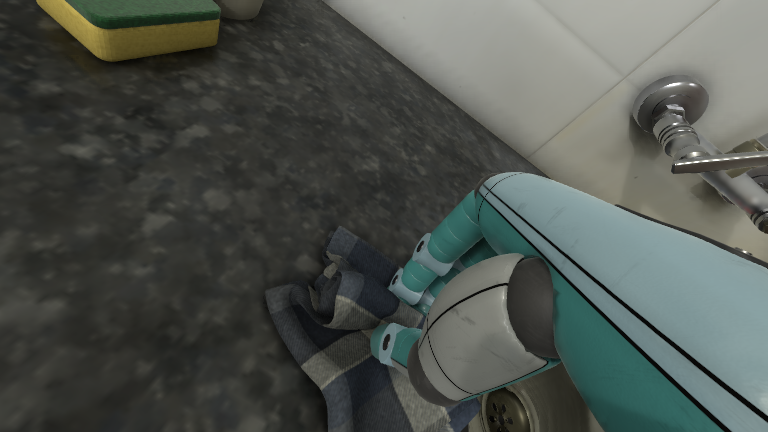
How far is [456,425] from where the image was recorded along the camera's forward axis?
6.61 inches

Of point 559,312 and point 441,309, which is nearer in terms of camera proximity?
point 559,312

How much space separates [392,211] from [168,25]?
0.217 meters

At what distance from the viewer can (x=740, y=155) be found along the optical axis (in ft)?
0.906

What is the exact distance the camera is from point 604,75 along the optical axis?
0.383 meters

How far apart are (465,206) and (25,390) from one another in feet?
0.629

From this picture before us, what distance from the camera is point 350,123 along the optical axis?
1.023 ft

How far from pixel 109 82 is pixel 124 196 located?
92 millimetres

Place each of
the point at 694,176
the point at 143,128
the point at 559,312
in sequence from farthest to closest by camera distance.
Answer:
the point at 694,176 → the point at 143,128 → the point at 559,312

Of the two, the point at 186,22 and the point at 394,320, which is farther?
the point at 186,22

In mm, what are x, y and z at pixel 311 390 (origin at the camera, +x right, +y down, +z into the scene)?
(-39, 93, 167)

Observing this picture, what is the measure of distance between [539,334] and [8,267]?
0.209 meters

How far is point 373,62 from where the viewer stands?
407 mm

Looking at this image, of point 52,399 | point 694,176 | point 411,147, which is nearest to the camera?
point 52,399

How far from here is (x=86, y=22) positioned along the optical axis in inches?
7.73

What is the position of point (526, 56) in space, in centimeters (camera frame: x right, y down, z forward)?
(18.0, -20.1, 39.6)

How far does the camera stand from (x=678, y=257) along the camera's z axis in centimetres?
6.0

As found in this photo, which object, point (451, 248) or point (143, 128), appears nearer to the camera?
point (451, 248)

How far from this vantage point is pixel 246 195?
21.1 cm

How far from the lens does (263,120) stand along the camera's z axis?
256 mm

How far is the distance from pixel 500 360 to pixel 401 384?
10.7cm

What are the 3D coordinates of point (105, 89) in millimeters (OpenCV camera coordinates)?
(-180, -82, 203)

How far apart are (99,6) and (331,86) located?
0.182 metres
